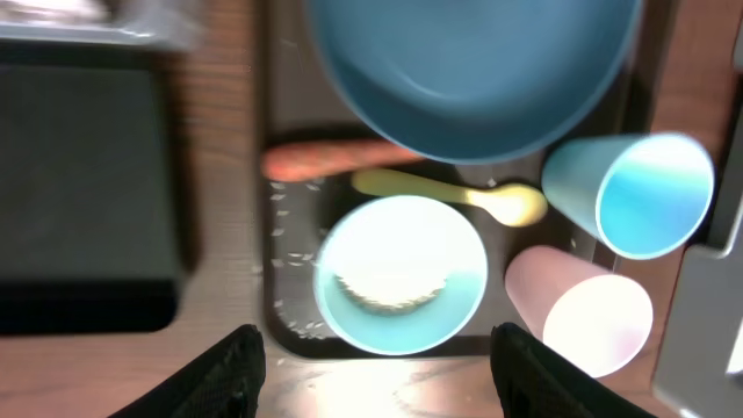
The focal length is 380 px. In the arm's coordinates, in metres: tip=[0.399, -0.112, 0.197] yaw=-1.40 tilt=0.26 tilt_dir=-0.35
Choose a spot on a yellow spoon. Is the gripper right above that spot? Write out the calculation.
Yellow spoon: at (466, 191)
Going straight down, the gripper lands at: (338, 194)
Gap right in the picture ≈ 0.098 m
Gap up in the picture ≈ 0.002 m
Picture right, in the arm's axes = (cos(yaw), sin(yaw)) = (cos(-1.40), sin(-1.40)) = (0.170, -0.985)
Picture up, in the arm's axes = (-sin(yaw), cos(yaw)) = (0.985, 0.170)
Move = gap right · picture right + gap up · picture up = 0.098 · (0.170, -0.985) + 0.002 · (0.985, 0.170) = (0.019, -0.096) m
Goal = tip + move = (0.399, -0.112) + (0.019, -0.096) = (0.418, -0.208) m
Length of the move = √(0.019² + (-0.096)²) = 0.098 m
Lined up (within 0.02 m)? 0.098 ≥ 0.02, so no
